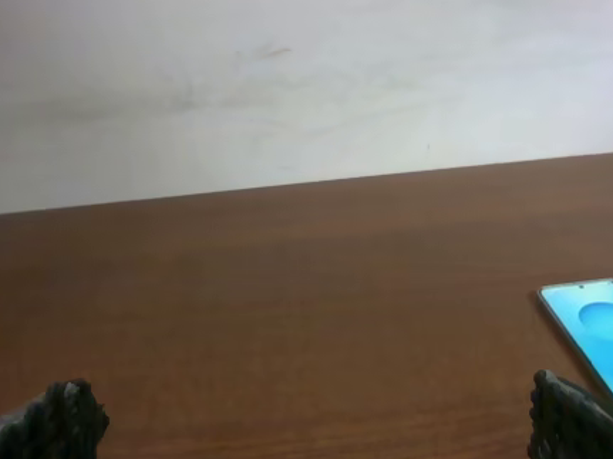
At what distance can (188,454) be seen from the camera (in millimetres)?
278

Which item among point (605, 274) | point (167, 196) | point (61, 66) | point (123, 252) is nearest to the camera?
point (605, 274)

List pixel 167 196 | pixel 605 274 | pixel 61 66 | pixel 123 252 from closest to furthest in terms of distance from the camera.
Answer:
pixel 605 274, pixel 123 252, pixel 61 66, pixel 167 196

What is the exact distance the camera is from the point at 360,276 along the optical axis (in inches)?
16.61

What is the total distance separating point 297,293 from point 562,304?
21.4cm

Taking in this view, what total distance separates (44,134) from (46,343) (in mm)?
323

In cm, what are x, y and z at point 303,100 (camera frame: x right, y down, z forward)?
(-0.3, -16.0, 57.5)

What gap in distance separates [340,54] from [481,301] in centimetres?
33.5

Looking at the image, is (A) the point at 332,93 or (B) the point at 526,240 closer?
(B) the point at 526,240

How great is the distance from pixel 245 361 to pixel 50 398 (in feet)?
0.88

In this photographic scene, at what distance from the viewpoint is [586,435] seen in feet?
0.25

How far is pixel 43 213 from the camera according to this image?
63.6 centimetres

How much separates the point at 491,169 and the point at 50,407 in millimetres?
599

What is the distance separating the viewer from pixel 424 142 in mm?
599

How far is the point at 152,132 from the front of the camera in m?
0.60

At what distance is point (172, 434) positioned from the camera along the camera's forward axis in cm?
29.3

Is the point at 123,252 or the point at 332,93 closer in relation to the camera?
the point at 123,252

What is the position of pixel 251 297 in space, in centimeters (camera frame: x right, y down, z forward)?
(-4.9, 6.1, 41.3)

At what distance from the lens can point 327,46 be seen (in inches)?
21.39

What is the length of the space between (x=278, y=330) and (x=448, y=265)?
0.17m

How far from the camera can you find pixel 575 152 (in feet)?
1.98

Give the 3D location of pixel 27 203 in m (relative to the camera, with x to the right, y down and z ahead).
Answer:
(-0.386, -0.035, 0.648)

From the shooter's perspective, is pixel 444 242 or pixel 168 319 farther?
pixel 444 242
